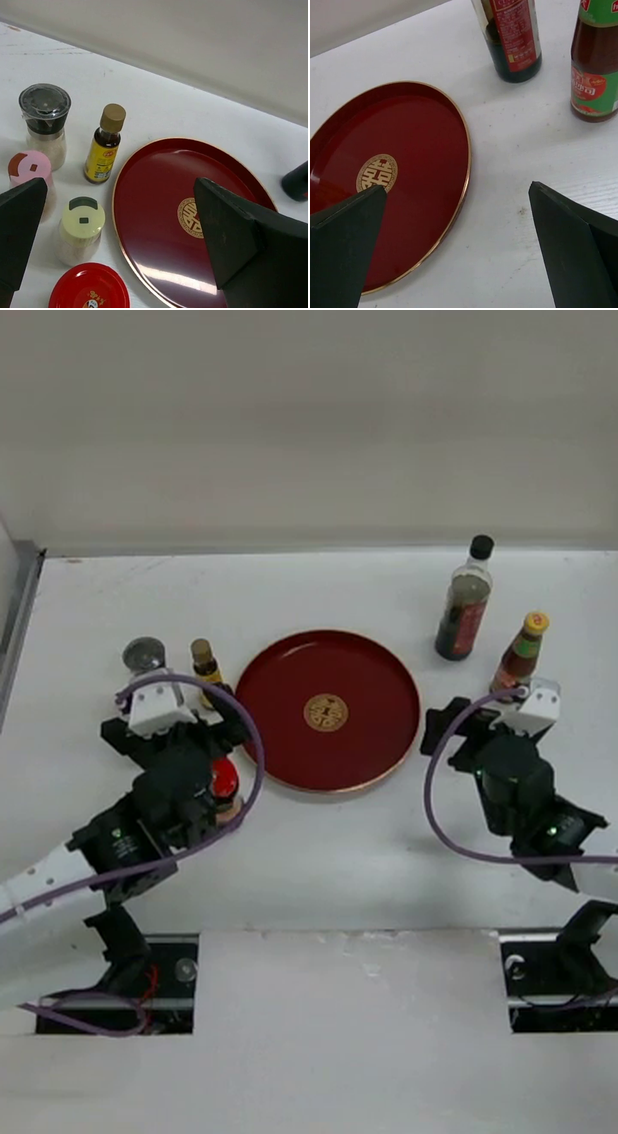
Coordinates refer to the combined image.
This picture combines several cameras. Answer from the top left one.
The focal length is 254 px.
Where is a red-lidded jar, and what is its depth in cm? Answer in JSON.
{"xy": [89, 290], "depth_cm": 21.1}
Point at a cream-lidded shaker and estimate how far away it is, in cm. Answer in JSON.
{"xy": [81, 229], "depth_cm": 26.2}
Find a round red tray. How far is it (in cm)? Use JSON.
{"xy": [151, 191], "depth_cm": 42.9}
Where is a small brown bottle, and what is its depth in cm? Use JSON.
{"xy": [102, 145], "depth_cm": 33.9}
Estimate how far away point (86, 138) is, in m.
0.461
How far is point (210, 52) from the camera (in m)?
0.589
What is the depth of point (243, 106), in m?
0.645
